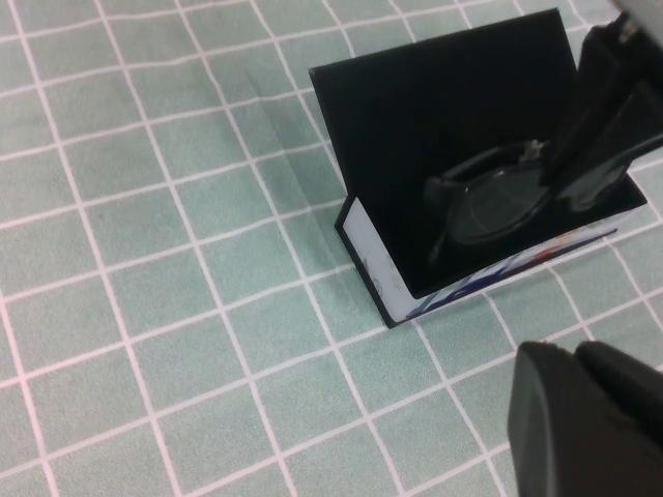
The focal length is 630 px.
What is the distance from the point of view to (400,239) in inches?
12.59

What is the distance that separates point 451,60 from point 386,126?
0.06m

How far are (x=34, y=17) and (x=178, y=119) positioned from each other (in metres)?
0.11

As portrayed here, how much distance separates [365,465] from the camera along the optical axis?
0.30m

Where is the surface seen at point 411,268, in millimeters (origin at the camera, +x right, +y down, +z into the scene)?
(42, 3, 314)

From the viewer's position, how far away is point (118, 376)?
0.975 feet

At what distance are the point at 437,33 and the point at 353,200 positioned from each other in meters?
0.18

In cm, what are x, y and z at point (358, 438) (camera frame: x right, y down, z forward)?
(1.5, 8.6, 30.8)

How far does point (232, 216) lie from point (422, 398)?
14.0 centimetres

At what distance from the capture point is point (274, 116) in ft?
1.25

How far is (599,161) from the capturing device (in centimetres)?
27.5

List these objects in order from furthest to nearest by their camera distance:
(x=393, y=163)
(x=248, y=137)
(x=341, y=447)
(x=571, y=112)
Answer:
(x=248, y=137) > (x=393, y=163) > (x=341, y=447) > (x=571, y=112)

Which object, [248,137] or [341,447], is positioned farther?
[248,137]

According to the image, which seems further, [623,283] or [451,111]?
[623,283]

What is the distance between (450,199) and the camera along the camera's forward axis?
30.1 centimetres

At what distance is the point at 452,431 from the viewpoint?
0.32m

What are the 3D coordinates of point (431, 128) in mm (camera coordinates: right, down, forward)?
(56, -72, 340)

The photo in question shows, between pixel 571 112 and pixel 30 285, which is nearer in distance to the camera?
pixel 571 112

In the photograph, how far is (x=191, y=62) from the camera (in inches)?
15.09

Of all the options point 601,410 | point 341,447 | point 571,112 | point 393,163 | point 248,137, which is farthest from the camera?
point 248,137

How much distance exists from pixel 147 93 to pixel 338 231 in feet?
0.45

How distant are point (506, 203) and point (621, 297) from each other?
124 millimetres

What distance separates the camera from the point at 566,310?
364 millimetres
